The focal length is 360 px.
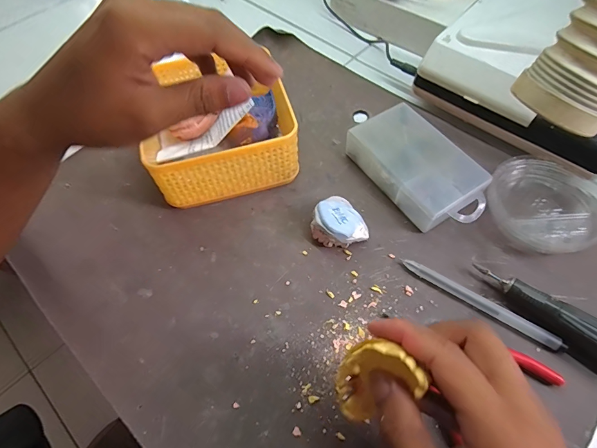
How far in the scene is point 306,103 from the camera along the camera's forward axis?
1.324 ft

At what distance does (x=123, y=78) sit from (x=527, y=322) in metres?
0.314

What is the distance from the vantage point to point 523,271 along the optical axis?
0.297 m

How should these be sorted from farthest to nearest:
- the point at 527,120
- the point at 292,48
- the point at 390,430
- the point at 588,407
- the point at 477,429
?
1. the point at 292,48
2. the point at 527,120
3. the point at 588,407
4. the point at 390,430
5. the point at 477,429

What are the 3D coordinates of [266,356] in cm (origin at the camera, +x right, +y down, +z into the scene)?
(-2.4, 10.0, 27.1)

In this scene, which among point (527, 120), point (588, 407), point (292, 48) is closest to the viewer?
point (588, 407)

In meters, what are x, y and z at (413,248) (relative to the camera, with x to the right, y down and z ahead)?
(0.100, 0.021, 0.312)

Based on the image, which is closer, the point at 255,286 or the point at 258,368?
the point at 258,368

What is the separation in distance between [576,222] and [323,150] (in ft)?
0.757

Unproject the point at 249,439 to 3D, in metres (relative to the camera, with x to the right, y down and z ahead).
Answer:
(-0.033, 0.146, 0.244)

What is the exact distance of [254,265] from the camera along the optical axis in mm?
308

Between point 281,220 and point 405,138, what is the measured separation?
14.2 cm

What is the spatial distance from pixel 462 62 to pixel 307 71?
17.3 centimetres

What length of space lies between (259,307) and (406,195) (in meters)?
0.157

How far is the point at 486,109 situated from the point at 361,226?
171 mm

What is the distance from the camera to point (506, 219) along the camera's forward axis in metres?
0.320

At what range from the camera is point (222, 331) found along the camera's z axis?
0.282m

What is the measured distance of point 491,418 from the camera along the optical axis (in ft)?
0.501

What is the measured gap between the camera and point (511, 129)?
0.336 meters

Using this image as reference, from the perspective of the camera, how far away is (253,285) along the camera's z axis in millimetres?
298

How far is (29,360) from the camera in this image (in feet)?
3.370

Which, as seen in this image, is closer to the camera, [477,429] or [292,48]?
[477,429]
